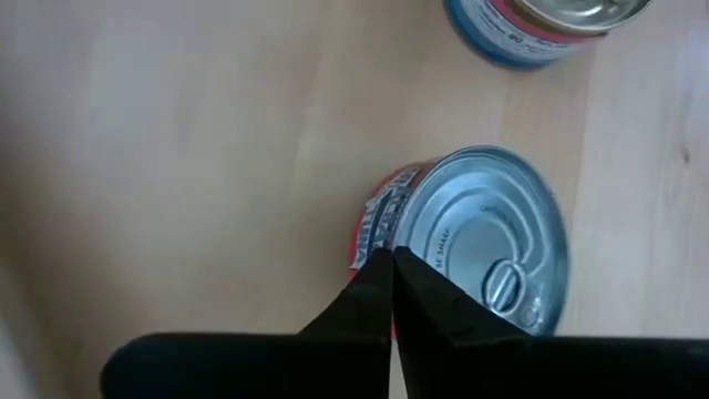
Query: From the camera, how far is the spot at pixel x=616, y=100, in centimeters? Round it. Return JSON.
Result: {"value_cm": 19}
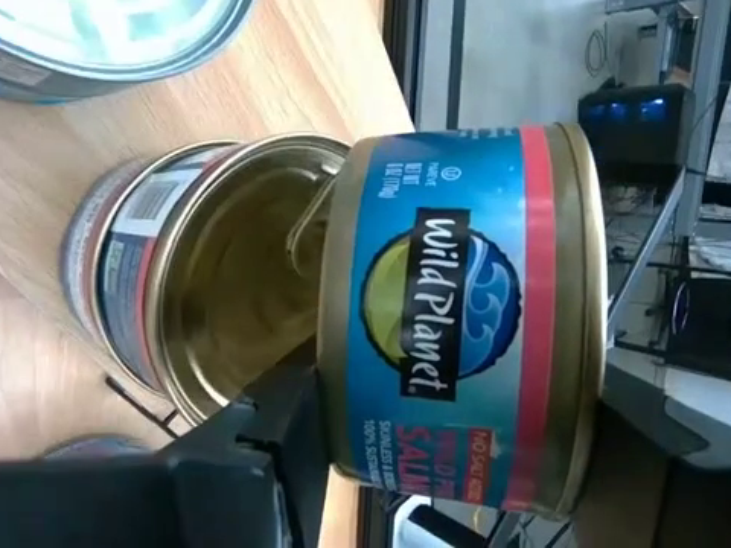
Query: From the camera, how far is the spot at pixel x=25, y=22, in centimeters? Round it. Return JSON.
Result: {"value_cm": 10}
